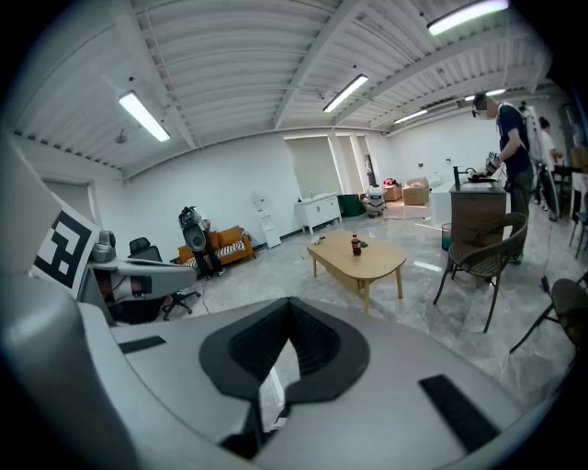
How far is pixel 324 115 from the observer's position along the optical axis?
3090 millimetres

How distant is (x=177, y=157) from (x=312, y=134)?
11.726 feet

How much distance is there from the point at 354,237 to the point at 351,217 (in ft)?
9.973

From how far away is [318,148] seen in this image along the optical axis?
3.735m

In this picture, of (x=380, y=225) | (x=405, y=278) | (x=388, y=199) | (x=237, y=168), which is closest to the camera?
(x=405, y=278)

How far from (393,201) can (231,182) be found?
4.775m

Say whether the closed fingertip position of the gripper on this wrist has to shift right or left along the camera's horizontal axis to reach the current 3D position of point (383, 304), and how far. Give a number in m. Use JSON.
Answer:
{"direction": "right", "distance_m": 0.748}

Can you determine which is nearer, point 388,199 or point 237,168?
point 237,168

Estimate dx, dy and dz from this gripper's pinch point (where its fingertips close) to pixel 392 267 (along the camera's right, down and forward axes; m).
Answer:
(0.596, 0.153, 0.593)

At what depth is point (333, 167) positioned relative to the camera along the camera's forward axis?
3.996m

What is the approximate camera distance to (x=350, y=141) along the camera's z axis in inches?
163.73

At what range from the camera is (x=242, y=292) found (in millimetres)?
1713

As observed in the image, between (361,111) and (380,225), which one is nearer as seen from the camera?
(380,225)

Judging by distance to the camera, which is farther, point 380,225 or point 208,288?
point 380,225

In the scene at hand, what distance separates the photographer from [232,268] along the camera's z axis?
2.592m

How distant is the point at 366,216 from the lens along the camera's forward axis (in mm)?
3366

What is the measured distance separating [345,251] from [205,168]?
327.2cm

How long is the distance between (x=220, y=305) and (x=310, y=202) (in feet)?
8.672

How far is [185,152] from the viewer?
239.5 cm

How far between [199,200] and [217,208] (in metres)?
0.439

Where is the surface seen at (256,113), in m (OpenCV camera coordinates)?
(-0.736, -2.490, 2.337)

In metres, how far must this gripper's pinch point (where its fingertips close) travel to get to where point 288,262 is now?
2.128

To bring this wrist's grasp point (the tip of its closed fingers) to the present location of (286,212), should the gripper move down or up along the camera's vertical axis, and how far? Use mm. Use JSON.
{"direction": "up", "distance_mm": 554}

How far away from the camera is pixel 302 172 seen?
11.927 feet

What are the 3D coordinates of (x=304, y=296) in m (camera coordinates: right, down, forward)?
(0.129, 0.658, 1.358)

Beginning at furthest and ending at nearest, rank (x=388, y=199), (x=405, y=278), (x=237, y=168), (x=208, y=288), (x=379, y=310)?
1. (x=388, y=199)
2. (x=237, y=168)
3. (x=208, y=288)
4. (x=405, y=278)
5. (x=379, y=310)

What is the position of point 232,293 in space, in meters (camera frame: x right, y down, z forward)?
(-0.807, 0.832, 1.729)
